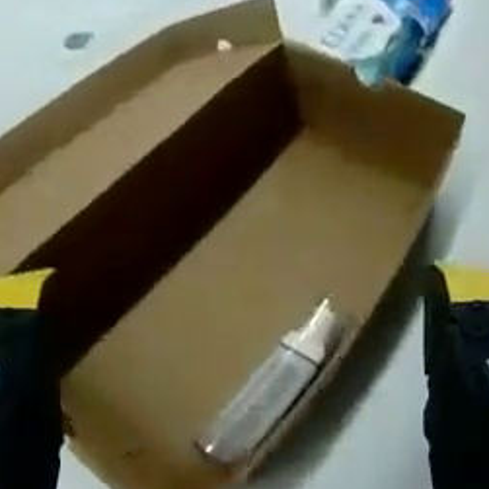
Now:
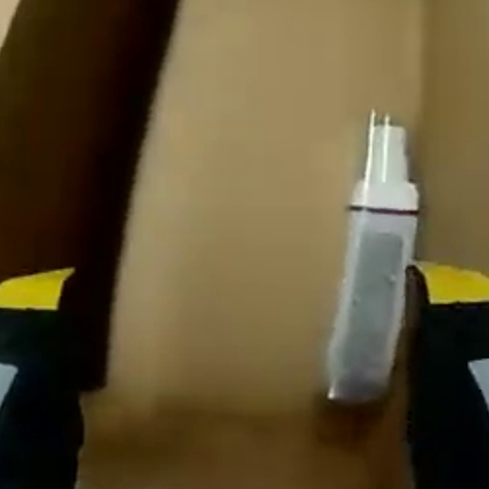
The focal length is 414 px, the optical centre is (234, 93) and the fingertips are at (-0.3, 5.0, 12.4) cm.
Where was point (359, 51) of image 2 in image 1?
[341, 260]
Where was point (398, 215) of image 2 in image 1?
[307, 362]
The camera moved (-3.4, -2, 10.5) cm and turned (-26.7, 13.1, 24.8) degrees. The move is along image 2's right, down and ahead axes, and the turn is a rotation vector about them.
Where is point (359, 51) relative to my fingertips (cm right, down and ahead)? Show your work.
In image 1: (341, 260)
Lens distortion: too large to triangulate
Estimated depth ≈ 19.3 cm
Right of the camera ≈ 6.1 cm
Down from the camera ≈ -2.0 cm
Offset = (right, down, depth) - fingertips = (6.1, -2.0, 19.3) - (-0.3, 5.0, 12.4) = (6.4, -7.0, 6.9) cm
Is that point where the fingertips would close? no
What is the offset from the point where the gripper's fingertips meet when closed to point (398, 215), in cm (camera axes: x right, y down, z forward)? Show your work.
In image 1: (307, 362)
Lens distortion: too large to triangulate
Estimated depth ≈ 14.3 cm
Right of the camera ≈ 6.2 cm
Down from the camera ≈ 4.6 cm
Offset = (right, down, depth) - fingertips = (6.2, 4.6, 14.3) - (-0.3, 5.0, 12.4) = (6.5, -0.4, 1.9) cm
Is that point where the fingertips would close? no
